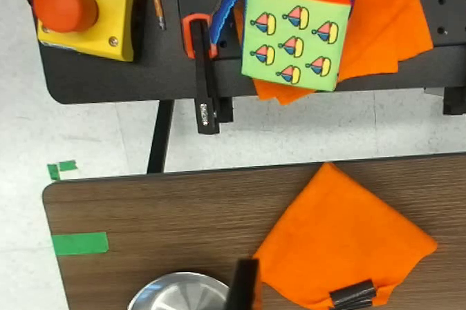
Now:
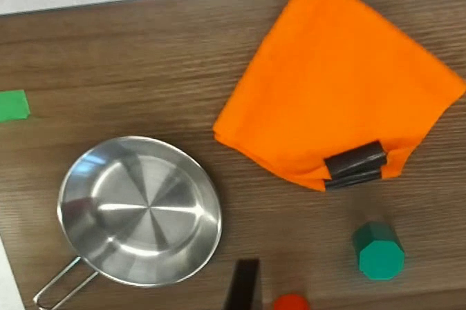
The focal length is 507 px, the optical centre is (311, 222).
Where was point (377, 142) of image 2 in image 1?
[370, 280]
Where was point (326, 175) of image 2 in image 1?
[330, 304]
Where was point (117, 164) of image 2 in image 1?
[173, 287]
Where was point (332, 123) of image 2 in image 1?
[336, 265]
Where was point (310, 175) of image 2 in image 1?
[318, 304]
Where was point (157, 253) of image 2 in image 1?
out of view
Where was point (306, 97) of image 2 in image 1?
[318, 247]
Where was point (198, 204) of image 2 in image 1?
out of view
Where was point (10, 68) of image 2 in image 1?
[97, 217]
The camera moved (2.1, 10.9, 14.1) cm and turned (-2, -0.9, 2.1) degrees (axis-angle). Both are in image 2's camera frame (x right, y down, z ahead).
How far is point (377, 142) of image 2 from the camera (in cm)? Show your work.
In image 1: (370, 280)
Lens distortion: small
Corrected for the turn = (370, 280) rotated by (2, 0.9, -2.1) degrees = (380, 260)
Disparity in y = 260 - 142 = 118 px
Pixels from centre = 260 - 222 = 38 px
Depth = (focal length * move down - pixels from centre * move ahead) / disparity = (507 * 10.9 - 38 * 14.1) / 118 = (5526.3 - 535.8) / 118 = 4990.5 / 118 = 42.3 cm
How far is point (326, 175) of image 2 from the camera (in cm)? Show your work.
In image 1: (330, 304)
Lens distortion: small
Corrected for the turn = (330, 304) rotated by (2, 0.9, -2.1) degrees = (341, 285)
Disparity in y = 285 - 175 = 110 px
Pixels from centre = 285 - 222 = 63 px
Depth = (focal length * move down - pixels from centre * move ahead) / disparity = (507 * 10.9 - 63 * 14.1) / 110 = (5526.3 - 888.3) / 110 = 4638 / 110 = 42.2 cm
